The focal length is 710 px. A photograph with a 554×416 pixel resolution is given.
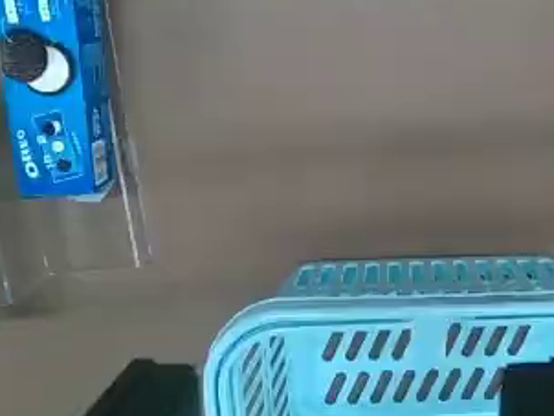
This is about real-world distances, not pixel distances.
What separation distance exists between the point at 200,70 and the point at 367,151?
16.0 centimetres

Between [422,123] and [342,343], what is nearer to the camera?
[422,123]

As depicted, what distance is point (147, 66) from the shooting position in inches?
24.80

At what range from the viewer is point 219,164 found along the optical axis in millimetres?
645

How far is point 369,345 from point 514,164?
0.710 ft

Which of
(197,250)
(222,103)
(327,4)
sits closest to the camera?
(327,4)

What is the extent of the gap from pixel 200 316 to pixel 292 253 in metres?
0.106

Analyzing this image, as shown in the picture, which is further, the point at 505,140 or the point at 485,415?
the point at 485,415

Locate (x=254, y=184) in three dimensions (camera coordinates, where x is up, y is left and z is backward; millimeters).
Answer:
(22, 19, -646)

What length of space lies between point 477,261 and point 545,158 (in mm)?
110

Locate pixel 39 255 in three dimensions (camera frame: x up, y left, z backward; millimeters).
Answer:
(-41, 211, -691)

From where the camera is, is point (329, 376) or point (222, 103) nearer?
point (222, 103)

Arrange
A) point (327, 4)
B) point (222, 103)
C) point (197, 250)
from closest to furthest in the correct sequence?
1. point (327, 4)
2. point (222, 103)
3. point (197, 250)

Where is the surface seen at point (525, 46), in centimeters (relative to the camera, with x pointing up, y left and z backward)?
(13.8, -21.1, -57.5)

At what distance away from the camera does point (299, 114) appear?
622mm

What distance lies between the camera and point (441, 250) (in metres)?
0.638

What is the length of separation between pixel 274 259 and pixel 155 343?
0.141m

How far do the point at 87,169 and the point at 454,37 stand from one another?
1.029 feet

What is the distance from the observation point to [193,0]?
608 millimetres

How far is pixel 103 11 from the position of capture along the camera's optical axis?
606 mm

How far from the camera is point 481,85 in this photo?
590mm

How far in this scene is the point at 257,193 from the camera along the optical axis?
648mm

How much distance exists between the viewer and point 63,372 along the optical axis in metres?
0.727
